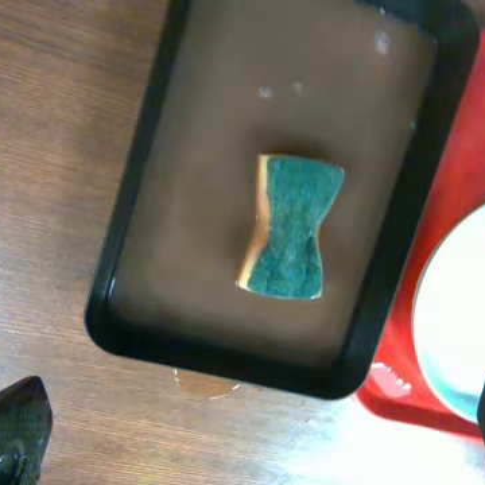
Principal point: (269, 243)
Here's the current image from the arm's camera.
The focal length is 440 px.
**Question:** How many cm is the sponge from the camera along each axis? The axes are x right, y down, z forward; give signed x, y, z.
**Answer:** (2.0, -3.8, 27.6)

